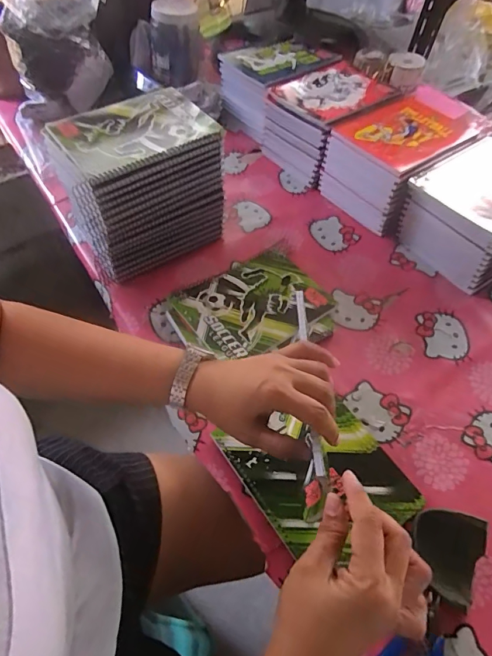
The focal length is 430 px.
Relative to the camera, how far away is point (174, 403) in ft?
1.267

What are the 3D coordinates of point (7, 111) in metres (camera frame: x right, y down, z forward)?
(-0.516, -0.467, 0.925)

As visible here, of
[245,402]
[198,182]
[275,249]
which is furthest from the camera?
[275,249]

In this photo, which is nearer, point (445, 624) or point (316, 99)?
point (445, 624)

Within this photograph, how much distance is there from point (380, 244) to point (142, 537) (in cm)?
56.8

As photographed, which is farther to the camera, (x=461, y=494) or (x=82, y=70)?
(x=82, y=70)

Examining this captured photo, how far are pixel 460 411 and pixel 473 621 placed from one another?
0.231 metres

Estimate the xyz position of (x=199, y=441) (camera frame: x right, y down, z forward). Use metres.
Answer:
(-0.057, 0.140, 0.515)

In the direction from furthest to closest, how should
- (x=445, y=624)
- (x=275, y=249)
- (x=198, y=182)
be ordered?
(x=275, y=249), (x=198, y=182), (x=445, y=624)

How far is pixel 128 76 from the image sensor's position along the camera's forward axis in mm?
976

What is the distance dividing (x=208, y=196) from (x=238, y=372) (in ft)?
1.211

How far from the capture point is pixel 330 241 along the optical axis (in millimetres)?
739

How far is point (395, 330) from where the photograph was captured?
2.051 feet

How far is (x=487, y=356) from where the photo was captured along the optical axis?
1.982 feet

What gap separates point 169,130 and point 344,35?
0.853 m

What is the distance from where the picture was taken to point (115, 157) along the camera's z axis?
547 millimetres

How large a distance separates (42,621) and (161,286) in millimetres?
479

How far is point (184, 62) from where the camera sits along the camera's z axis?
0.992m

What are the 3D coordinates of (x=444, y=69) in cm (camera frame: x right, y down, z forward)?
(52.5, -68.1, 119.5)

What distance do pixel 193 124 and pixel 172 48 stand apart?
0.500 meters

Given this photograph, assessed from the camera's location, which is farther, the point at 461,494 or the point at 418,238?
the point at 418,238

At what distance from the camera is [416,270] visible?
27.59 inches

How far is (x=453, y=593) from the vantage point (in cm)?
41.4
